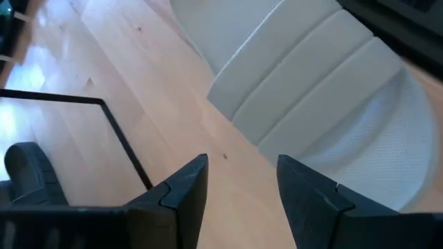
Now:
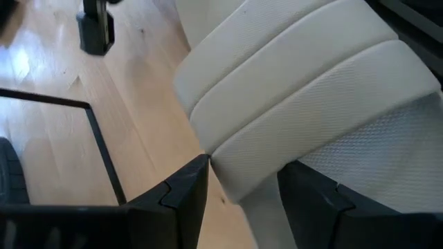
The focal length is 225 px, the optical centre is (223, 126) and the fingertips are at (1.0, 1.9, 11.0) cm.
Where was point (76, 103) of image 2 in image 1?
[90, 100]
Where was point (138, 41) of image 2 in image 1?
[138, 39]
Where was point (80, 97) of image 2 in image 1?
[94, 95]
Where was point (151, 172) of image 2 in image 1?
[168, 153]
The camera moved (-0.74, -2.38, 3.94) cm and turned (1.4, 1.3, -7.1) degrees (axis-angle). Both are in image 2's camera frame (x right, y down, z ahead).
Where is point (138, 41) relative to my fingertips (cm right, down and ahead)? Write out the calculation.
Match in image 1: (138, 39)
Lens distortion: small
Corrected for the turn = (138, 39) rotated by (-1.4, -1.3, 7.1) degrees = (144, 34)
Parallax in y = 34 - 41 = -7 px, too small to triangulate
Depth by eye: about 24.7 cm
Right of the camera = (x - centre x) * depth / focal length = (138 - 223) * 24.7 / 225 = -9.3 cm
Down from the camera = (y - centre y) * depth / focal length = (41 - 126) * 24.7 / 225 = -9.3 cm
From the fingertips = (right, down, depth) - fingertips = (-9.3, -9.3, 24.7) - (1.0, 1.9, 11.0) = (-10.3, -11.2, 13.7) cm
Between the fingers? no
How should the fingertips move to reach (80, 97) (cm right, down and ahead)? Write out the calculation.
Match in image 1: (94, 95)
Lens distortion: small
Corrected for the turn = (94, 95) rotated by (-1.4, -1.3, 7.1) degrees = (92, 84)
Parallax in y = 84 - 97 = -13 px
Pixels from centre = 84 - 126 = -42 px
Depth = (focal length * move down - pixels from centre * move ahead) / parallax = (225 * (-2.38) - (-42) * 3.94) / (-13) = (-535.5 - (-165.48)) / (-13) = -370.02 / (-13) = 28.5 cm
Right of the camera: about -18.3 cm
Down from the camera: about -3.7 cm
From the fingertips = (right, down, depth) - fingertips = (-18.3, -3.7, 28.5) - (1.0, 1.9, 11.0) = (-19.3, -5.6, 17.5) cm
Between the fingers? no
